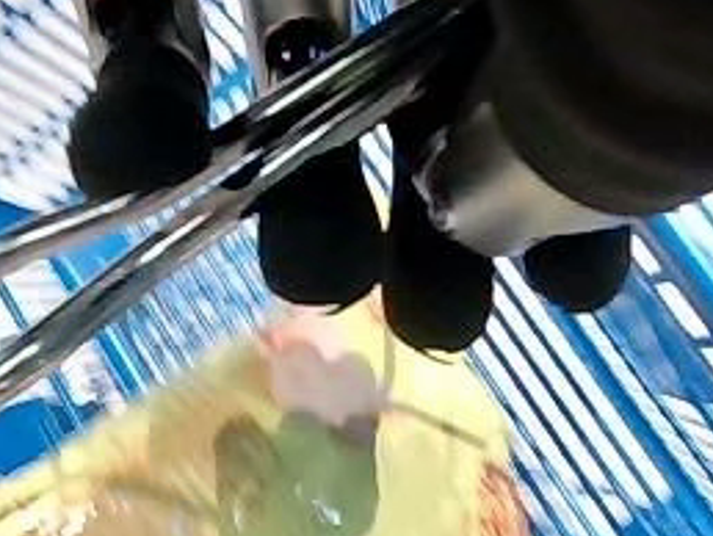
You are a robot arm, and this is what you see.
Can you tell how far pixel <509, 125> is from the camera? Tell me briefly.

Judging by eye, pixel <509, 125> is 0.086 metres from the camera.

Which is closer to the camera if you compare pixel <543, 169> and pixel <227, 446>? Answer in a sentence.

Comparing how far pixel <543, 169> and pixel <227, 446> are from the camera, the nearer is pixel <543, 169>.

how far apart pixel <178, 64> and pixel <393, 45>
Answer in a sentence.

Measured point to point, pixel <178, 64> and pixel <393, 45> are 0.029 metres apart.

how much further is pixel <178, 64> than pixel <584, 17> from the cam
Answer in a sentence.

How much farther pixel <178, 64> is than pixel <584, 17> from the camera: 0.047 metres.

i need the depth for pixel <393, 45>
Tell me briefly.

The depth of pixel <393, 45> is 0.116 metres.

What is the depth value of pixel <277, 471>? Tell me briefly.

From the lens, pixel <277, 471> is about 0.301 metres away.

Find the real distance, not the image one, between pixel <584, 17> and pixel <543, 169>. Answer in a sentence.

Measured in 3D, the distance from pixel <584, 17> to pixel <543, 169> is 0.024 metres.

